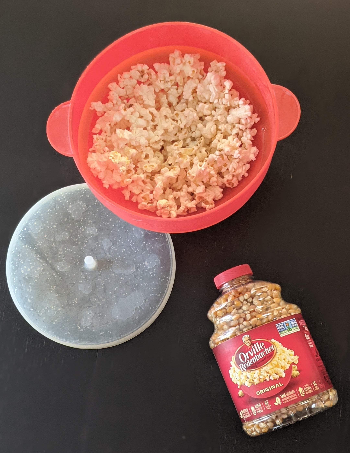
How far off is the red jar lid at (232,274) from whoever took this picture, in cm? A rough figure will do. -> about 66 centimetres
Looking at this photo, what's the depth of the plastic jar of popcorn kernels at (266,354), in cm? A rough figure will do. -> about 63 centimetres
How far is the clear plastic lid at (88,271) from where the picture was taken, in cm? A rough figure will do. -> about 72 centimetres
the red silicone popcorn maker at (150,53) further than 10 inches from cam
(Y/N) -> Y
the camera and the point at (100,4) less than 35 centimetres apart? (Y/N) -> N
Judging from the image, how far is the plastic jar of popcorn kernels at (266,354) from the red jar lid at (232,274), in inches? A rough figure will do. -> about 4 inches
